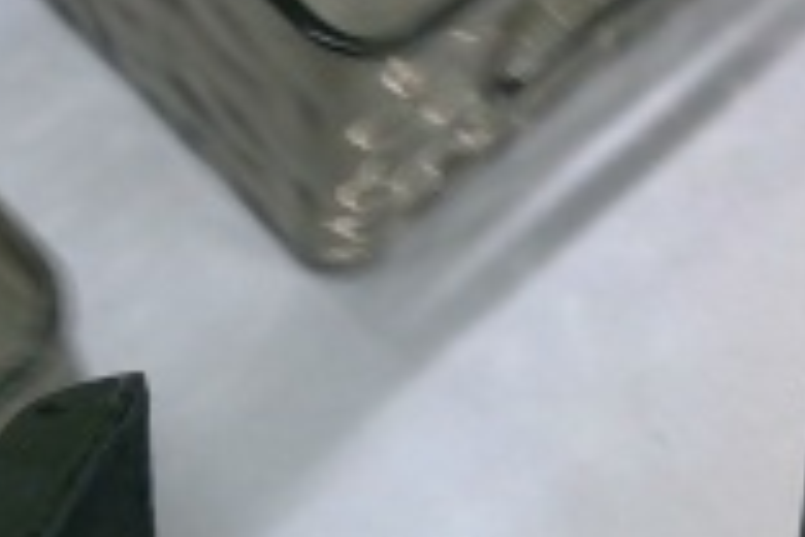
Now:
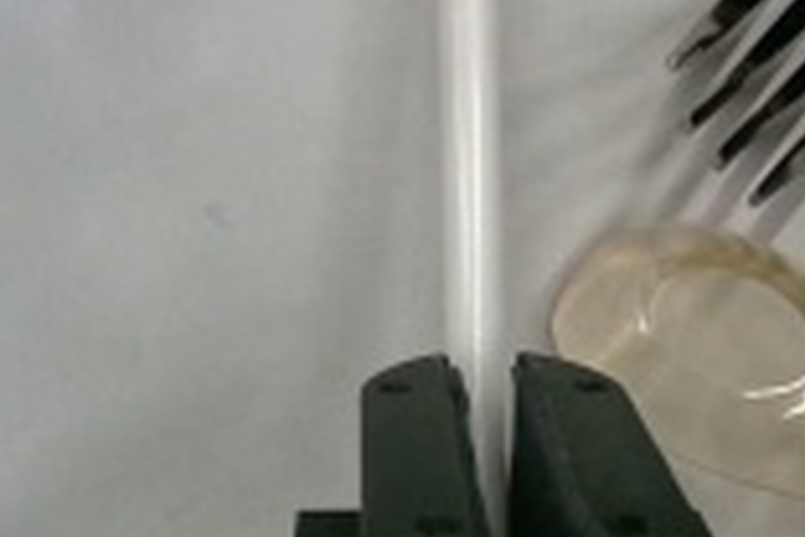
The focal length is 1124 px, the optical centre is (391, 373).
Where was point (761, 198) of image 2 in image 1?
out of view
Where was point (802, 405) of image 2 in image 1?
out of view
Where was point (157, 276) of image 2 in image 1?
[626, 471]
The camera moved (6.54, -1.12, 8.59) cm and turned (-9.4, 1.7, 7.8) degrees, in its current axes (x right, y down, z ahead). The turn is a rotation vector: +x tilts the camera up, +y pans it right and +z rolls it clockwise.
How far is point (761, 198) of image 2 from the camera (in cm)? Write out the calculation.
In image 1: out of view, so can't triangulate
Estimated depth ≈ 13.7 cm
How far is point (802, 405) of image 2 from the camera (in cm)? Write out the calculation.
In image 1: out of view, so can't triangulate
Estimated depth ≈ 13.1 cm
